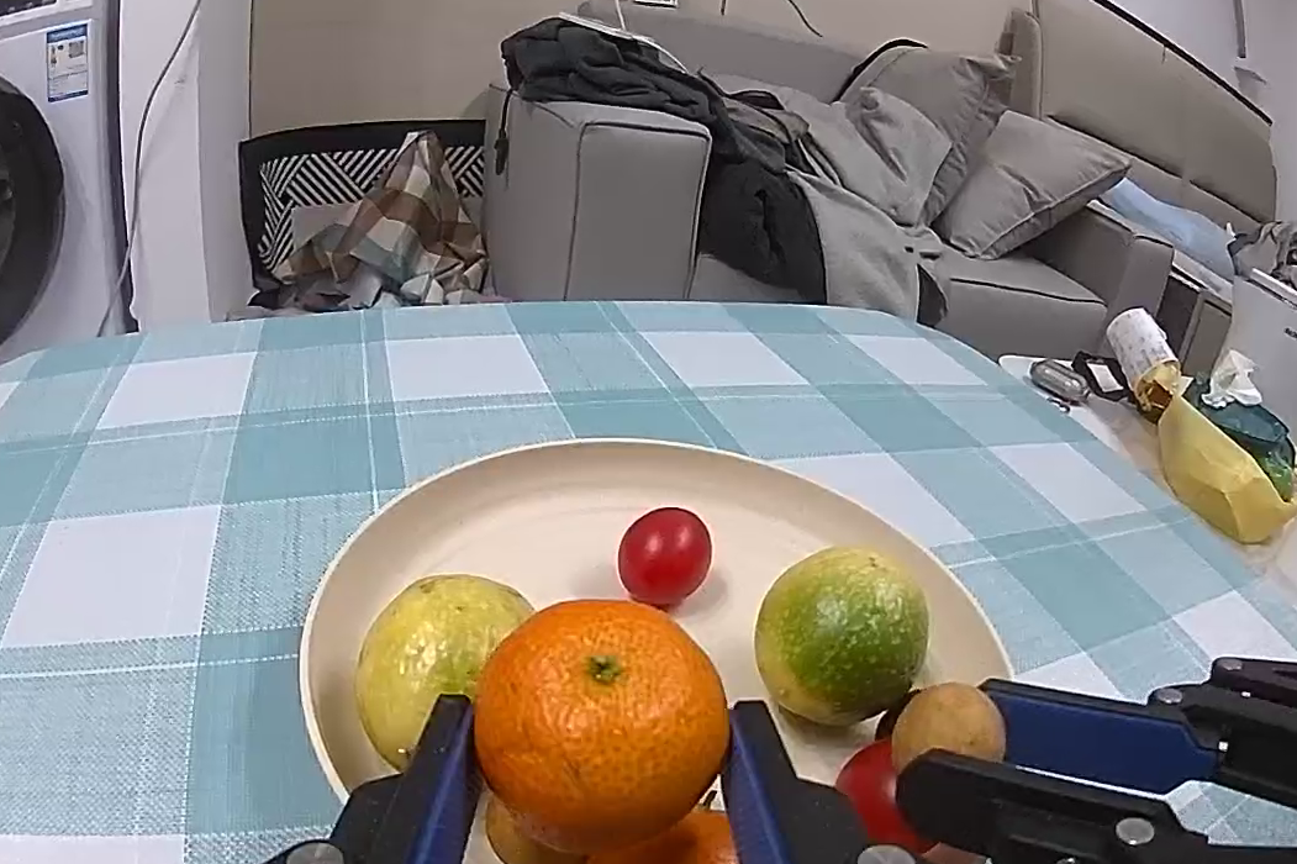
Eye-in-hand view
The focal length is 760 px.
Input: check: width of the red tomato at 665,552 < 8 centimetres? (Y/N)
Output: Y.
